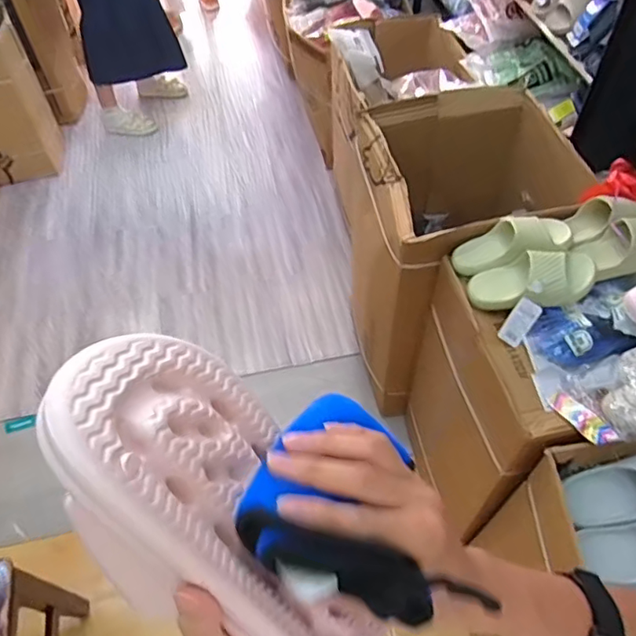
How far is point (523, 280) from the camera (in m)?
1.032
